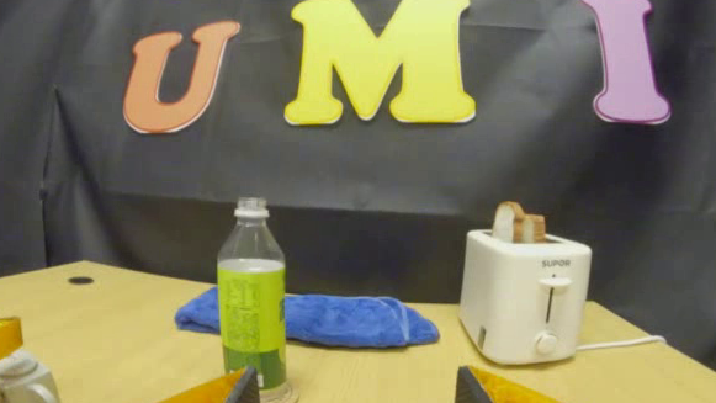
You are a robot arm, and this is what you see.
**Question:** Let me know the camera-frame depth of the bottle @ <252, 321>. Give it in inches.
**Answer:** I'd estimate 12.5 in.

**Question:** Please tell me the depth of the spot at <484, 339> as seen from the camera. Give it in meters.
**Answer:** 0.435 m or so.

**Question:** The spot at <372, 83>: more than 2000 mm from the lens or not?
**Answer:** no

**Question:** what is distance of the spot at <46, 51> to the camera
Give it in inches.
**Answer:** Close to 33.4 in.

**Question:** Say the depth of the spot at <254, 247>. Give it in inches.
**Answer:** Estimated at 12.8 in.

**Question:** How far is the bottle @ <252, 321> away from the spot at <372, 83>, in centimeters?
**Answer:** Best guess: 52.8 cm.

